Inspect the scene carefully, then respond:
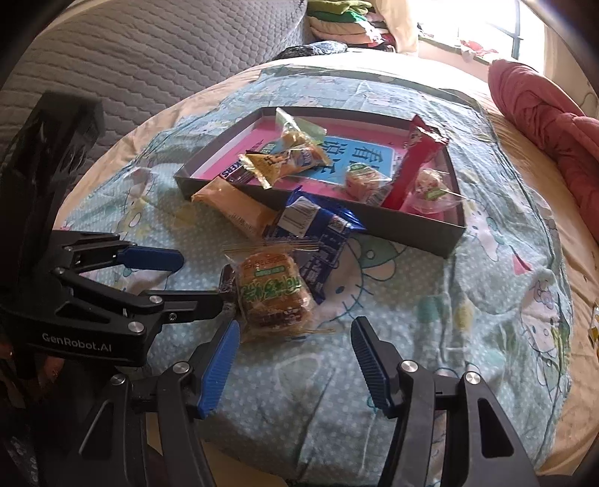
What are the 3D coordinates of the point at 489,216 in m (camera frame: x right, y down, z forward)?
(0.236, -0.056, 0.203)

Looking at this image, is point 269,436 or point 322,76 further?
point 322,76

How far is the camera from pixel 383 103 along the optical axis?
37.9cm

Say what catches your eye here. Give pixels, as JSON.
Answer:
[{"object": "clear-wrapped golden cake", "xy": [271, 292]}]

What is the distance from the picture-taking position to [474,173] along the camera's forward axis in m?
0.239

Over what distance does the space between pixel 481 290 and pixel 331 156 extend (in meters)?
0.223

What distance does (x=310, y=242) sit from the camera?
15.9 cm

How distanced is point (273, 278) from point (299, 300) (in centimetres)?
2.0

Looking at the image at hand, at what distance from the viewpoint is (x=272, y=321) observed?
0.445 ft

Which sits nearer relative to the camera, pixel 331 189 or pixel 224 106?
pixel 331 189

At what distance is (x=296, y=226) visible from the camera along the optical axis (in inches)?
6.32

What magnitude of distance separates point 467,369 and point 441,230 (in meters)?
0.106

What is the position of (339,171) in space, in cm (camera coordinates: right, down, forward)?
(4.9, -10.3, 24.2)

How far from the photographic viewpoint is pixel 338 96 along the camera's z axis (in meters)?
0.410

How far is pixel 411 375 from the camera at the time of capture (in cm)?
6.8

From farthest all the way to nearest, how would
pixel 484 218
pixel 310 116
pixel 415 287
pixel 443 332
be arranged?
pixel 310 116
pixel 484 218
pixel 415 287
pixel 443 332

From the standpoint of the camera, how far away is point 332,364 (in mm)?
135

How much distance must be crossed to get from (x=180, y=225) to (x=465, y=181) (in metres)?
0.353
